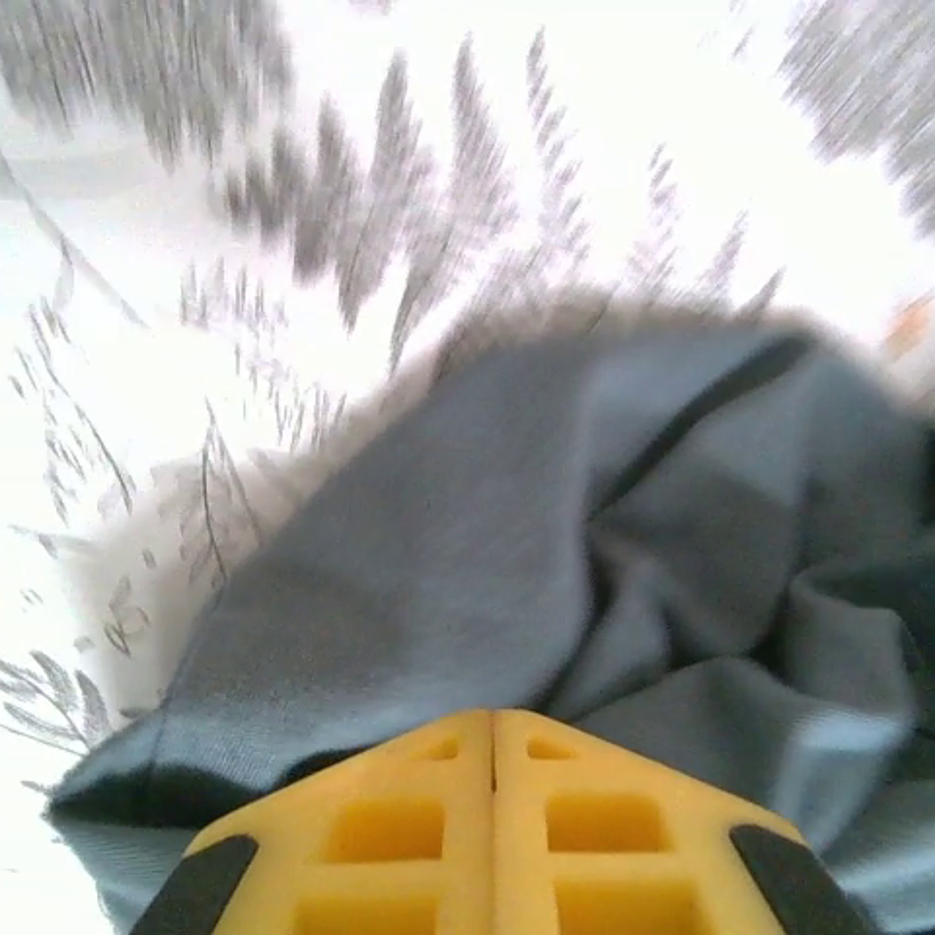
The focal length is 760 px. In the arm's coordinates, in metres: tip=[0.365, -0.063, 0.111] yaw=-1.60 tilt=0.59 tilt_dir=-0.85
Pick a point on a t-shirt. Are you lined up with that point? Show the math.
T-shirt: pixel (491, 528)
Where the gripper would land: (363, 639)
Error right in the picture ≈ 0.029 m
Error up in the picture ≈ 0.018 m
Picture right, in the arm's axes = (cos(yaw), sin(yaw)) = (cos(-1.60), sin(-1.60)) = (-0.029, -1.000)
Picture up, in the arm's axes = (-sin(yaw), cos(yaw)) = (1.000, -0.029)
Move = error right × picture right + error up × picture up = 0.029 × (-0.029, -1.000) + 0.018 × (1.000, -0.029) = (0.017, -0.030) m
Target = tip + move = (0.365, -0.063) + (0.017, -0.030) = (0.382, -0.093) m
Length of the move = √(0.017² + (-0.030)²) = 0.034 m
Lined up (within 0.02 m)? 0.034 ≥ 0.02, so no
